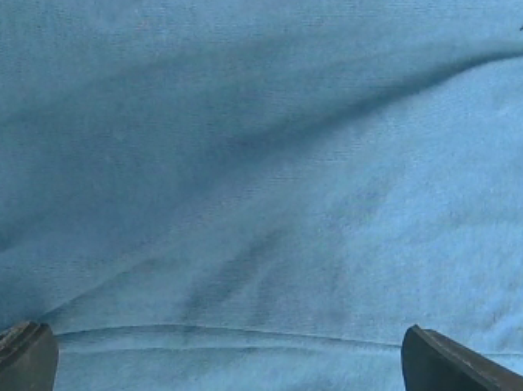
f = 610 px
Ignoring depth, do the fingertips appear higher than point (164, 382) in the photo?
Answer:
Yes.
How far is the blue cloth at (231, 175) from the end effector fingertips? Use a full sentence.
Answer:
From the fingertips, the distance to the blue cloth at (231, 175) comes to 0.048 m.
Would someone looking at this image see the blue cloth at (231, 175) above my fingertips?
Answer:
Yes.
